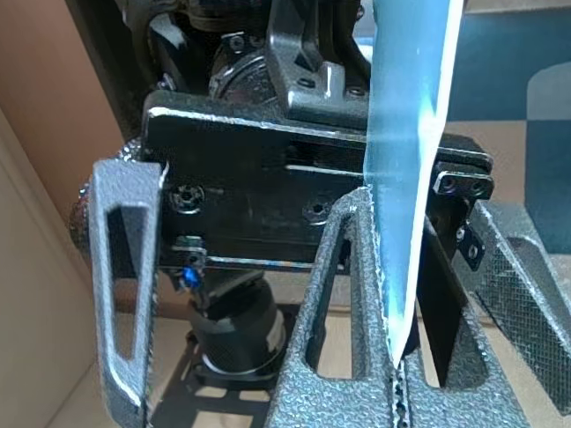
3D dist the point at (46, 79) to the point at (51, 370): 0.63 m.
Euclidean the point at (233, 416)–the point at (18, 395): 0.85 m.
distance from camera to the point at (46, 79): 1.09 m.
